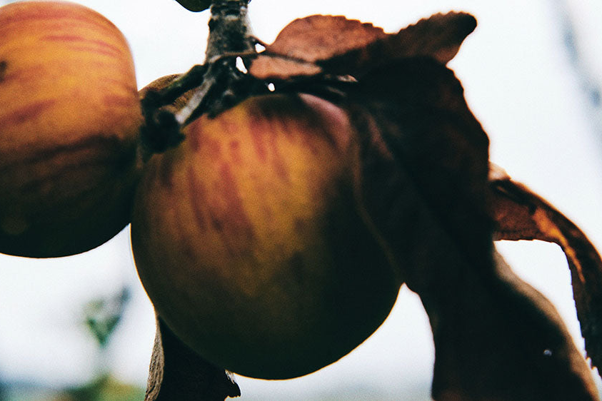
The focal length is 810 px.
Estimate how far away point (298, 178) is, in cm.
19.7
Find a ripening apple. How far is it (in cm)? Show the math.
Pixel: (262, 239)
Opposite edges: (232, 108), (294, 376)
Span in the image = sqrt((294 - 232)^2 + (376 - 108)^2) = 275 px
True span: about 6.7 cm
Depth = focal length * true span / span in the image = 810 * 6.7 / 275 = 19.7 cm
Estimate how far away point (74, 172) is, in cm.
20.1
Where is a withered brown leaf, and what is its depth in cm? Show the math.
Pixel: (455, 240)
Opposite edges: (378, 69), (526, 397)
Span in the image = sqrt((526 - 378)^2 + (397 - 69)^2) = 360 px
True span: about 8.1 cm
Depth = focal length * true span / span in the image = 810 * 8.1 / 360 = 18.2 cm
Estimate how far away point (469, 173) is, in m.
0.18
